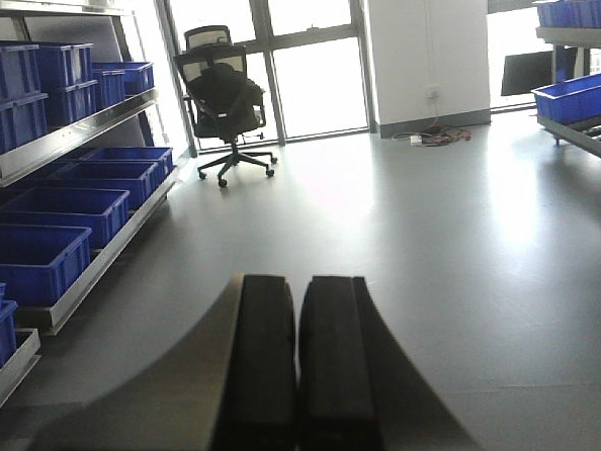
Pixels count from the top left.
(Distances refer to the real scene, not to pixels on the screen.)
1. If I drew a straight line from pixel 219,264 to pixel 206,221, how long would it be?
0.64 metres
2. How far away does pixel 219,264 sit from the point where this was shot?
2.42 metres
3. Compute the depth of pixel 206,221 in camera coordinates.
3.01 metres
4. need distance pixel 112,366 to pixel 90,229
0.57 metres
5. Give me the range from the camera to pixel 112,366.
1.77 metres
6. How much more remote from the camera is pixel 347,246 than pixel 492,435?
1.13 metres
